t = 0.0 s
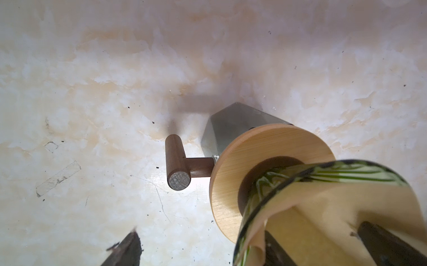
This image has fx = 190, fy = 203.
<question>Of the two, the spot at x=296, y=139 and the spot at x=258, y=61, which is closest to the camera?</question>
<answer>the spot at x=296, y=139</answer>
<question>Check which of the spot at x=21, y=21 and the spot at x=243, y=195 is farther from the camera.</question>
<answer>the spot at x=21, y=21</answer>
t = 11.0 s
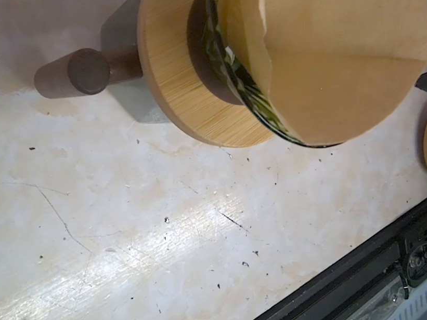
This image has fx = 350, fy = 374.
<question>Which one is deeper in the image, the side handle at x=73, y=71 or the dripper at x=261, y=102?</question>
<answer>the side handle</answer>
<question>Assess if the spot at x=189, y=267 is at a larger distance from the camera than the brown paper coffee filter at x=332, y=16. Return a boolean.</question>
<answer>true</answer>
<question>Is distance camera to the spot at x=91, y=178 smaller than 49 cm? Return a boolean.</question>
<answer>true</answer>
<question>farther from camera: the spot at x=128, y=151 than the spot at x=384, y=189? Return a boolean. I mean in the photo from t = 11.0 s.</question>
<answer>false</answer>
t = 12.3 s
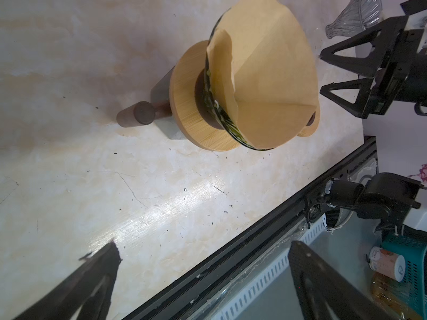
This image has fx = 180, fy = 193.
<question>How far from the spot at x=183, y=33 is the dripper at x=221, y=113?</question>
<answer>about 21.5 cm</answer>
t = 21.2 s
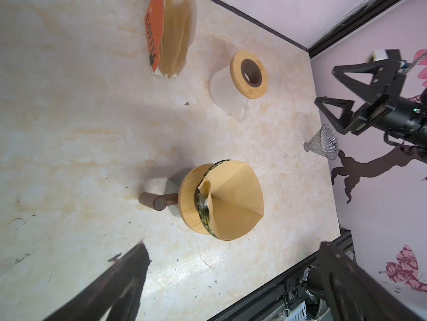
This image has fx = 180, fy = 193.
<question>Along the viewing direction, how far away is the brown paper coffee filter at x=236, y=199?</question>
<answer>about 27.1 cm</answer>
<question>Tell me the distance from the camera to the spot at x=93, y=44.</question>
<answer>about 32.9 cm</answer>
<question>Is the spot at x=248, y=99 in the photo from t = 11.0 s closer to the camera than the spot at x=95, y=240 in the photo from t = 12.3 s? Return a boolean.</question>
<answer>true</answer>
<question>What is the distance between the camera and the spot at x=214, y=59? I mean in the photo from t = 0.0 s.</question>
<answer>about 22.0 cm</answer>
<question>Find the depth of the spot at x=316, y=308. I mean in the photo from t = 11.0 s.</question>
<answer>about 36.8 cm</answer>
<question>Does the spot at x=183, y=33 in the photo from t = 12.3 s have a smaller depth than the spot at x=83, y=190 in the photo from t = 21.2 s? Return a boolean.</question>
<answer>true</answer>
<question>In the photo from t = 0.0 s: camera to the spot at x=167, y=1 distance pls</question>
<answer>about 19.8 cm</answer>
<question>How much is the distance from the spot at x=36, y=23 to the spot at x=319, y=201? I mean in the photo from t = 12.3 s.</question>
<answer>about 56.4 cm</answer>
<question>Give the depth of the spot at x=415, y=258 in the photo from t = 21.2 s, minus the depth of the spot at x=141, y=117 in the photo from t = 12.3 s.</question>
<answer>36.2 cm</answer>
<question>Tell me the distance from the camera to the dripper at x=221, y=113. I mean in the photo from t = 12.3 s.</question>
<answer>about 11.1 cm</answer>
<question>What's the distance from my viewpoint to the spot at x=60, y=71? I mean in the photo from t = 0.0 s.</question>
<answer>about 19.4 cm</answer>
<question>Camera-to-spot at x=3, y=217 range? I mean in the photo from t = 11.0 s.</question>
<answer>about 21.8 cm</answer>
